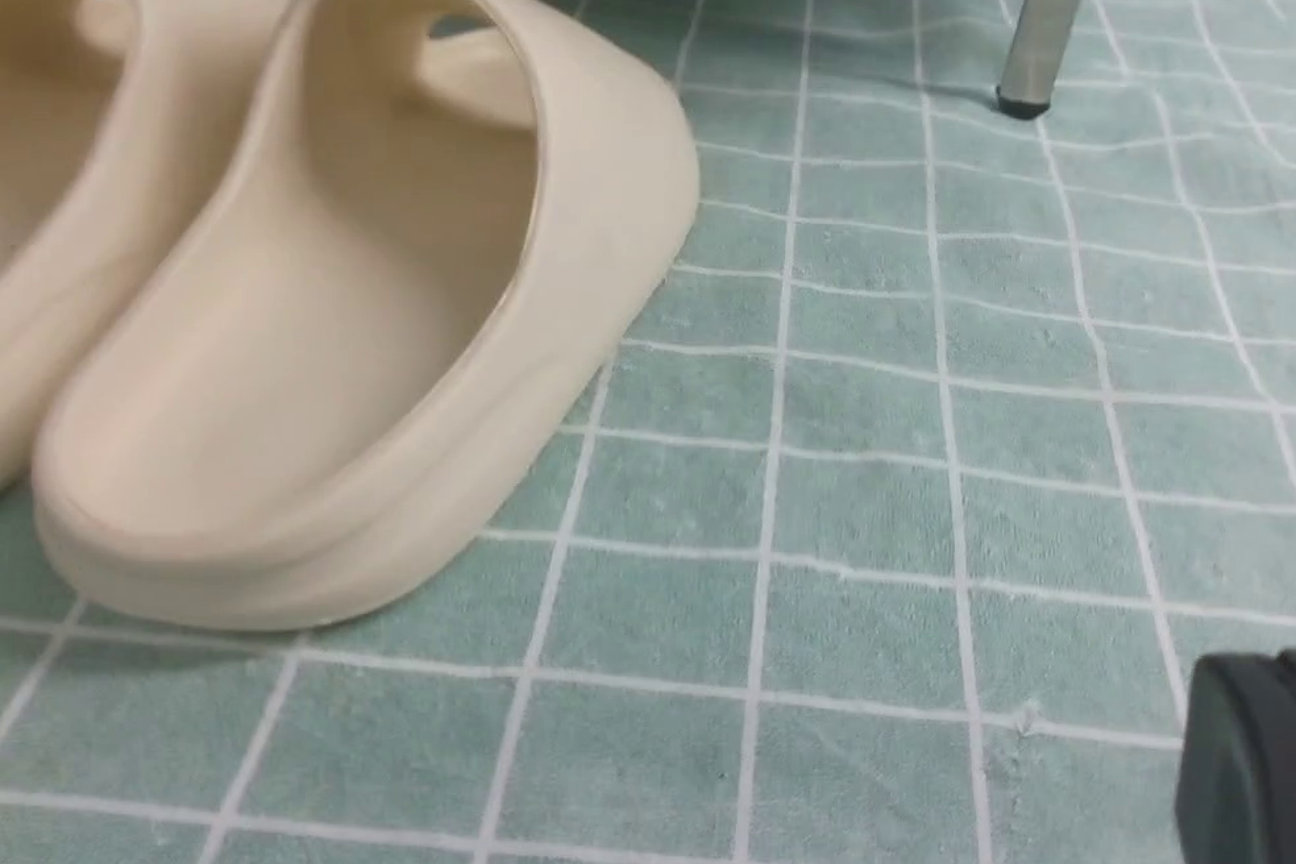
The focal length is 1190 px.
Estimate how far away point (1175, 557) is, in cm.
29.9
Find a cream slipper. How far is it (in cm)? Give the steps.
Pixel: (310, 410)
Edges: (192, 227), (548, 437)
Apparent size = √((548 − 192)² + (437 − 227)²) = 413 px
Physical size ≈ 10.0 cm
Distance from the camera = focal length × physical size ÷ apparent size = 1190 × 10.0 ÷ 413 = 28.8 cm
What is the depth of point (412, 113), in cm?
37.2
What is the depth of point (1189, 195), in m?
0.43
